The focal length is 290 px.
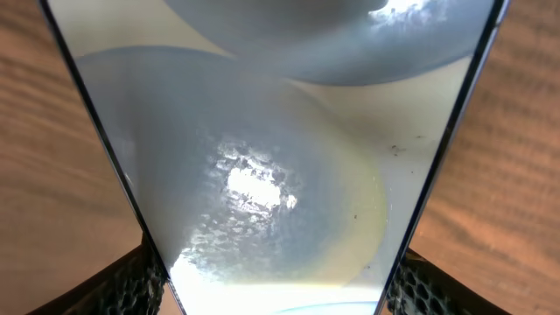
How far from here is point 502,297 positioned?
15.9cm

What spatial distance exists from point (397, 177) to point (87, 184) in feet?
0.388

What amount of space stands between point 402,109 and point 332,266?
52 millimetres

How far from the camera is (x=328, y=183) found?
0.236 feet

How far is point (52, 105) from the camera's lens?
0.090 meters

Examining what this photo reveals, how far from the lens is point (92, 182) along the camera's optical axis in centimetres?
11.5

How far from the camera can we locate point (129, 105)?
0.205ft

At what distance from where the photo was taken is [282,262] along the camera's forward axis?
3.52 inches

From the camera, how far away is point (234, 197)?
7.6 centimetres

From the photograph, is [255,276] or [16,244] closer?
[255,276]

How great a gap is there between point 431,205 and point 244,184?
78mm

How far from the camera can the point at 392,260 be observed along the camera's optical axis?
0.087 meters

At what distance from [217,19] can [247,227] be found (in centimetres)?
5.4

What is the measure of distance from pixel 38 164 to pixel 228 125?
96mm

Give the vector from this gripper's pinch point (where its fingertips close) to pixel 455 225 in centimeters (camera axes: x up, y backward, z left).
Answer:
(0.6, -2.2, -7.4)

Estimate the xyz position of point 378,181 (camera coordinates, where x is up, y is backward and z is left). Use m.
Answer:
(-0.006, -0.073, -0.025)

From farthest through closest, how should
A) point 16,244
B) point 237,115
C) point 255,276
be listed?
point 16,244 > point 255,276 > point 237,115

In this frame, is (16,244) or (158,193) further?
(16,244)

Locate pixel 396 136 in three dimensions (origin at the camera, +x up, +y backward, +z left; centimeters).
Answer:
(0.5, -6.8, -2.8)

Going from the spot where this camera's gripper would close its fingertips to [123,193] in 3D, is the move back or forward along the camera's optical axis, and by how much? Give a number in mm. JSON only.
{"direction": "forward", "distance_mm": 23}

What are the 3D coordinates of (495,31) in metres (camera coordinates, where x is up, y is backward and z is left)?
(0.030, -0.067, -0.051)

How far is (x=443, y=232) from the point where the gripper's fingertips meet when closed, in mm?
75

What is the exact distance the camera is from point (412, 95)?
0.064 metres

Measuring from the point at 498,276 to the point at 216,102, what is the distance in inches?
6.57

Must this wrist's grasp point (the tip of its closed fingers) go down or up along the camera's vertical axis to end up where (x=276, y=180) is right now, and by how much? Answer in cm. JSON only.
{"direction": "up", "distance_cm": 2.8}

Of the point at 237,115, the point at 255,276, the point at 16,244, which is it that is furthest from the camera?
the point at 16,244

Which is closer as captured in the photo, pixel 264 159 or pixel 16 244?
pixel 264 159
